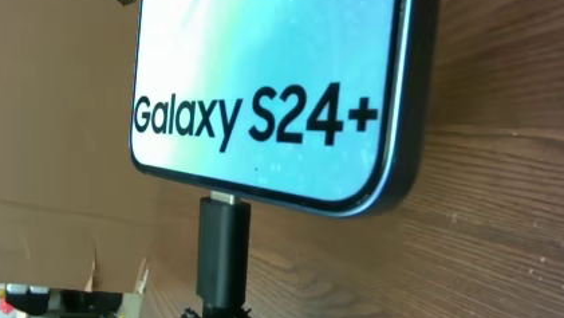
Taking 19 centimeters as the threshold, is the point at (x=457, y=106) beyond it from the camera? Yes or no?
Yes.
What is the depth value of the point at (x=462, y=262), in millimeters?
Around 345 millimeters.
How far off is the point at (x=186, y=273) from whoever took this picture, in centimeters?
Close to 72.8 centimeters.
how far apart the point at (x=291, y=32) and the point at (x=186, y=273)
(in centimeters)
70.8 centimeters or so.
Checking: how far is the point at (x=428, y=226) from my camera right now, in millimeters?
Maybe 374 millimeters.
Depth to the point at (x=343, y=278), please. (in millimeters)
About 437 millimeters from the camera.
